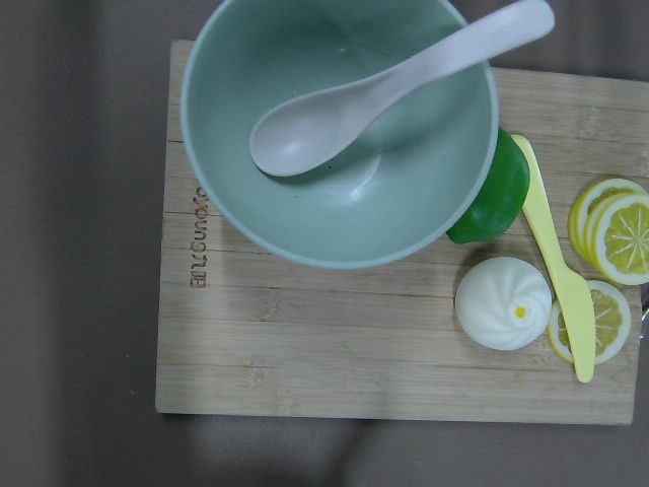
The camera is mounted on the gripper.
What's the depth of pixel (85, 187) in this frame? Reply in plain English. Depth: 308 millimeters.
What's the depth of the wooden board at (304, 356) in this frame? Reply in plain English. Depth: 308 millimeters.
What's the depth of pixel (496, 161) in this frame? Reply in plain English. Depth: 262 millimeters.
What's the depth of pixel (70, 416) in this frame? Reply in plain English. Depth: 315 millimeters.
